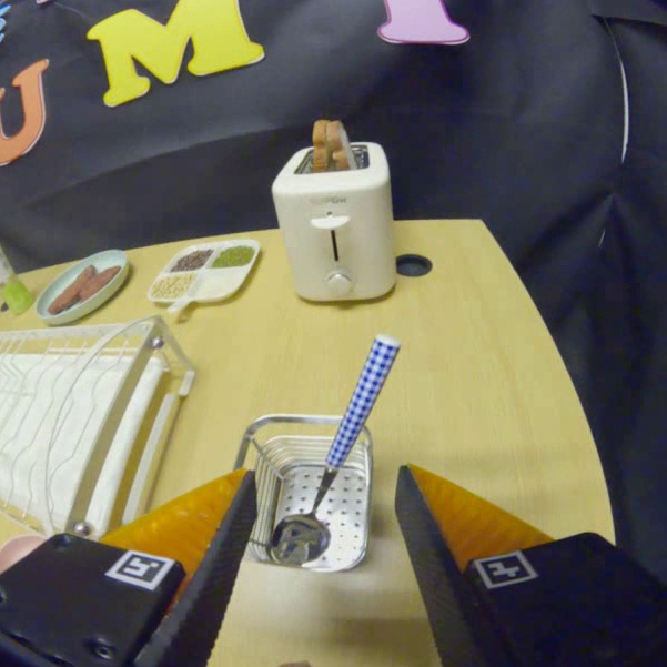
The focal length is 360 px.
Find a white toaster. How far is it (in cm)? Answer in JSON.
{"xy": [333, 203], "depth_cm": 31.3}
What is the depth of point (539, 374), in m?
0.30
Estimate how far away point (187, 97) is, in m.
0.46
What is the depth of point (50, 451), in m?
0.28
